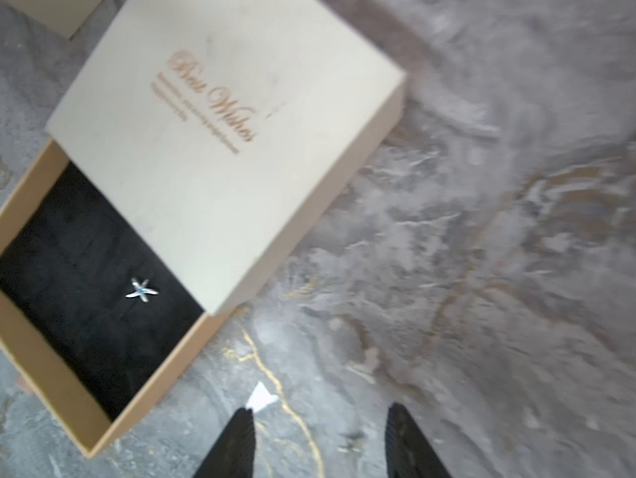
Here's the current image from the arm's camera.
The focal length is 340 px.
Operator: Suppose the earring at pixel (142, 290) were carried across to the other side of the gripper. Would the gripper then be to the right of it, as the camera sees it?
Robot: No.
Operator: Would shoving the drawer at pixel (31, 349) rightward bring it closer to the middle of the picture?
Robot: Yes.
